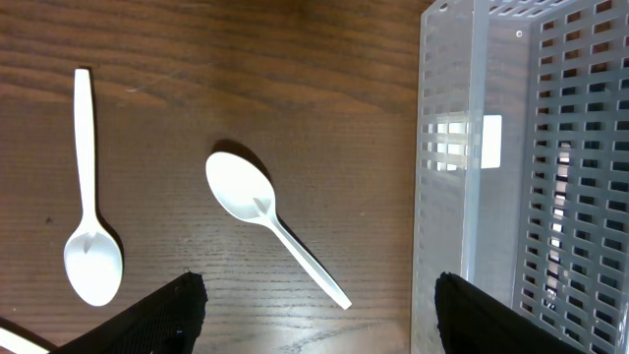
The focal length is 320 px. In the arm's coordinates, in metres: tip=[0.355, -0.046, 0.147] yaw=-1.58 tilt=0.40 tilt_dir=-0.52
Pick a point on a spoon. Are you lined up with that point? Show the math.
Spoon: pixel (241, 187)
Where the gripper would land: (275, 200)
Error right in the picture ≈ -0.025 m
Error up in the picture ≈ 0.011 m
Picture right, in the arm's axes = (cos(yaw), sin(yaw)) = (cos(-1.58), sin(-1.58)) = (-0.009, -1.000)
Picture up, in the arm's axes = (-sin(yaw), cos(yaw)) = (1.000, -0.009)
Move = error right × picture right + error up × picture up = -0.025 × (-0.009, -1.000) + 0.011 × (1.000, -0.009) = (0.011, 0.025) m
Goal = tip + move = (0.355, -0.046) + (0.011, 0.025) = (0.366, -0.021) m
Length of the move = √(0.011² + 0.025²) = 0.027 m
Lined up (within 0.02 m)? 0.027 ≥ 0.02, so no
